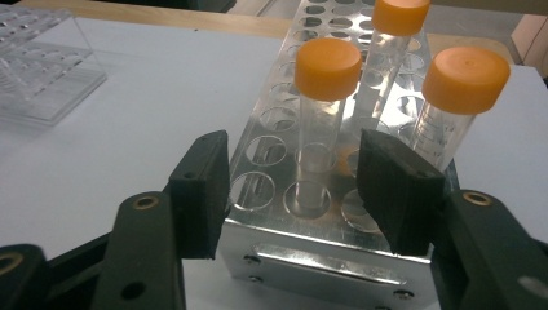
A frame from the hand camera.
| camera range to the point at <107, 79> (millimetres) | 308 |
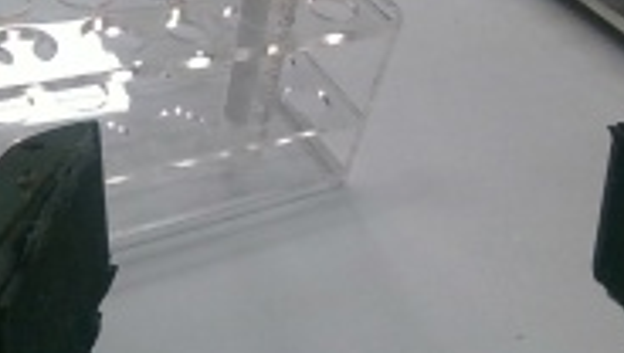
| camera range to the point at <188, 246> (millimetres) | 240 |
